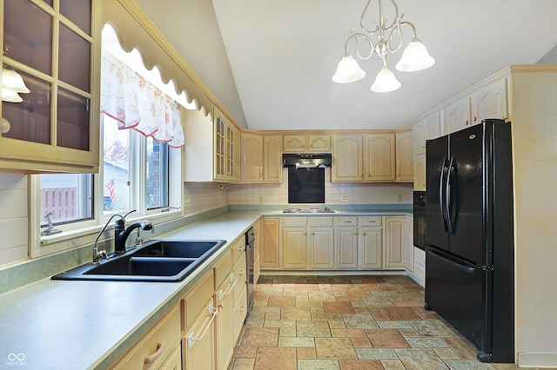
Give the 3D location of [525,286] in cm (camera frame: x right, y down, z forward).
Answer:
(179, 73, 200)

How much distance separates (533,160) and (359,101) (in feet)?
7.08

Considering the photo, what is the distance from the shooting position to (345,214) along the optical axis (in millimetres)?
4012

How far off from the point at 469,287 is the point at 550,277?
51 cm

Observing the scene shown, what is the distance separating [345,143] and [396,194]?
122 centimetres

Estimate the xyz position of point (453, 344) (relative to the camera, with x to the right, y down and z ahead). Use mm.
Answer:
(1448, 1318, 2277)

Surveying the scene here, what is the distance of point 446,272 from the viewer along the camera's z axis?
248cm

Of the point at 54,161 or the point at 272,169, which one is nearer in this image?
the point at 54,161

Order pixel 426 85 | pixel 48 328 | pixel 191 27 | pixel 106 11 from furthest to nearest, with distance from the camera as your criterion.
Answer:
pixel 426 85 > pixel 191 27 > pixel 106 11 > pixel 48 328

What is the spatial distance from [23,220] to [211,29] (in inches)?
91.1

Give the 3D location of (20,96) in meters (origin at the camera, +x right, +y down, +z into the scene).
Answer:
(-0.70, -0.24, 0.75)

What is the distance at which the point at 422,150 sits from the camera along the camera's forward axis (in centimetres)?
329

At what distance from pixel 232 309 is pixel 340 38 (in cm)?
276

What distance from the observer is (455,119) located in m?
2.66

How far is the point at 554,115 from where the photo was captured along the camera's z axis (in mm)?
2010

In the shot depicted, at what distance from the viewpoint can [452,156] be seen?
2.37 metres

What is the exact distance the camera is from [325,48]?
2.98 m

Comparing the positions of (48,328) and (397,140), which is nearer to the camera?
(48,328)

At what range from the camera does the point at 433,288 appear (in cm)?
272

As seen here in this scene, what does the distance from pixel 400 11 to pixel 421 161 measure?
1.62 metres

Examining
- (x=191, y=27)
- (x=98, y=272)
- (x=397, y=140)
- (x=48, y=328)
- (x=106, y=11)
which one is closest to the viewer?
(x=48, y=328)

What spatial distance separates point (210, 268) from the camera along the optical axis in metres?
1.45

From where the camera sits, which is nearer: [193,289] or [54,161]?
[54,161]
